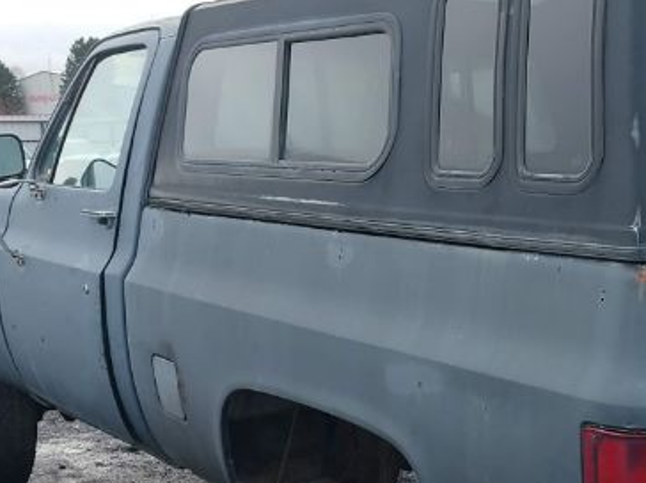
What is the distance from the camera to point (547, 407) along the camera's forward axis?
238 cm

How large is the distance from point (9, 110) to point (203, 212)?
58.4 meters

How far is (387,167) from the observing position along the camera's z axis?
3098 mm

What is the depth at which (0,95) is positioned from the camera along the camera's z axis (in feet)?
204

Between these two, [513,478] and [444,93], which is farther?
[444,93]

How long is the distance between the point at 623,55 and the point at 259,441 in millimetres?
1811

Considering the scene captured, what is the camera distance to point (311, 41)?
11.7 feet

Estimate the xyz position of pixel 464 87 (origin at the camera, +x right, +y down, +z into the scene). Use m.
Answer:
(0.35, -0.38, 2.92)

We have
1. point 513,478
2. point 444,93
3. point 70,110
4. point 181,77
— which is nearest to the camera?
point 513,478

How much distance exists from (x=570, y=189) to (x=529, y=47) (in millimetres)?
385

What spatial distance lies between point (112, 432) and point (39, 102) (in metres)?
61.7

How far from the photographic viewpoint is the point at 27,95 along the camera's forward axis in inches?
2613

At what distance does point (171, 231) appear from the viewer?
3.93 m

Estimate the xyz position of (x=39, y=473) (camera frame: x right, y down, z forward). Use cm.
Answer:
(-147, 122, 635)

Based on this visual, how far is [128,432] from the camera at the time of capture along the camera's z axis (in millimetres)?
4287

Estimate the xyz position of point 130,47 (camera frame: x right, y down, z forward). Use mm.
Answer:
(-689, -700, 4535)

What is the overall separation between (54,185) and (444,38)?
2.27m

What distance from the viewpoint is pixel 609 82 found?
2.50 metres

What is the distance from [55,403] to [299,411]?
166cm

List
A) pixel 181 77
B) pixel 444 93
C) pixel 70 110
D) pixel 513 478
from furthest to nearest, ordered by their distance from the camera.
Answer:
pixel 70 110
pixel 181 77
pixel 444 93
pixel 513 478

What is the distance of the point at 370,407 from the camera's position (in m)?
2.90
